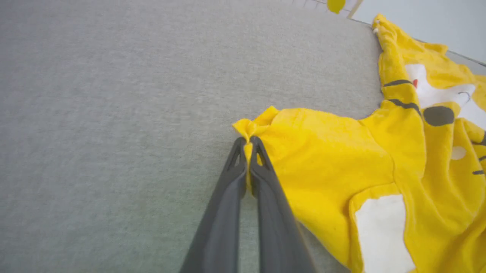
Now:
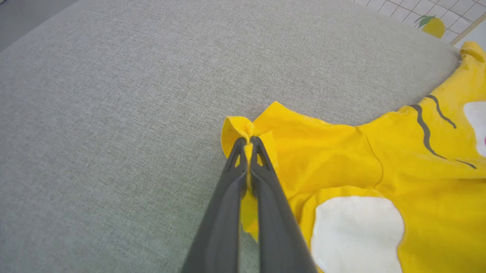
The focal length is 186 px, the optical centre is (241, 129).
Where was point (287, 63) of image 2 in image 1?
[169, 94]
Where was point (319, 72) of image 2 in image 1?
[208, 95]
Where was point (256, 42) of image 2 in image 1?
[127, 75]
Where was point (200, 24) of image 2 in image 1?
[50, 68]
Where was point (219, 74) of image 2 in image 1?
[82, 134]
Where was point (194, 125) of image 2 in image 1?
[59, 216]
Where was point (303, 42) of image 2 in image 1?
[187, 60]
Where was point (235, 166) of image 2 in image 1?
on the gripper
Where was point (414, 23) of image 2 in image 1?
out of view
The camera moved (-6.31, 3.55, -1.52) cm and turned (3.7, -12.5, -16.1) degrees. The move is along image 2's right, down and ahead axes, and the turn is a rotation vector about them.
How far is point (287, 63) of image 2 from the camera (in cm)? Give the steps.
Match in image 1: (169, 94)
Lens distortion: small
With the camera's turn undone = (169, 94) rotated by (-3.7, 12.5, 16.1) degrees = (223, 96)
Shift in x = 223 − 287 = -64 px
Pixels from centre = 223 − 241 = -18 px
Depth = (focal length × move right − pixels from centre × move ahead) ÷ shift = (186 × (-6.31) − (-18) × (-1.52)) ÷ (-64) = (-1173.66 − 27.36) ÷ (-64) = -1201.02 ÷ (-64) = 18.8 cm
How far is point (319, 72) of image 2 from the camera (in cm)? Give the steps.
Match in image 1: (208, 95)
Lens distortion: small
With the camera's turn undone = (208, 95) rotated by (-3.7, 12.5, 16.1) degrees = (257, 105)
Shift in x = 257 − 319 = -62 px
Pixels from centre = 257 − 241 = 16 px
Depth = (focal length × move right − pixels from centre × move ahead) ÷ shift = (186 × (-6.31) − 16 × (-1.52)) ÷ (-62) = (-1173.66 − (-24.32)) ÷ (-62) = -1149.34 ÷ (-62) = 18.5 cm
